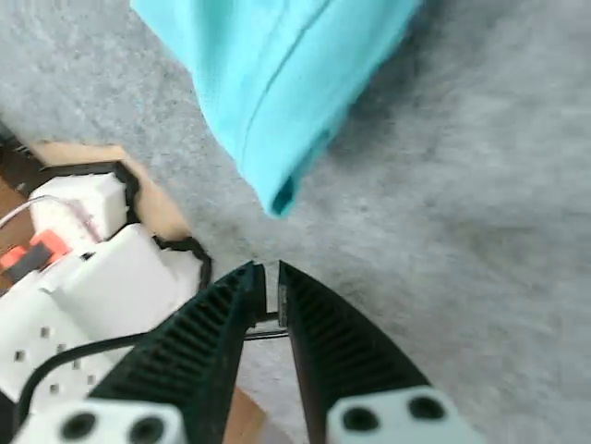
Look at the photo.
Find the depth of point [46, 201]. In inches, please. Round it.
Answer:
The depth is 9 inches.
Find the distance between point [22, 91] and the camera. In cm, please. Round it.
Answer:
20 centimetres.
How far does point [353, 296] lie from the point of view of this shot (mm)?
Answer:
Close to 189 millimetres.
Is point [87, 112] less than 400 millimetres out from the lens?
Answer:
yes
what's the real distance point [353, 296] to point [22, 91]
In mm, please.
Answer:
180 millimetres
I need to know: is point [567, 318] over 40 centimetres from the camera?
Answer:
no
